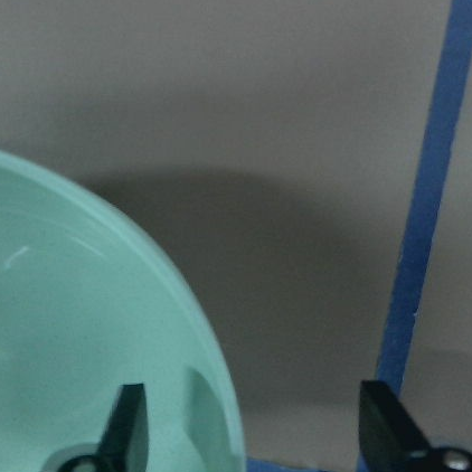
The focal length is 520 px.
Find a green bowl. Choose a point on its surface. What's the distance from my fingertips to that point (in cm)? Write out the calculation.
Where the fingertips would meet: at (251, 407), depth: about 16.0 cm
Green bowl: at (10, 298), depth: about 17.3 cm
Forward = object depth - fingertip depth = 17.3 - 16.0 = 1.3 cm
Right of the fingertips: about -7.9 cm
Down from the fingertips: about -3.2 cm
Total distance = sqrt(forward^2 + right^2 + down^2) = sqrt(1.3^2 + (-7.9)^2 + (-3.2)^2) = 8.6 cm
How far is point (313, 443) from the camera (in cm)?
18.5
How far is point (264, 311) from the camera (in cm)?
18.1
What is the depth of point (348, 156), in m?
0.17
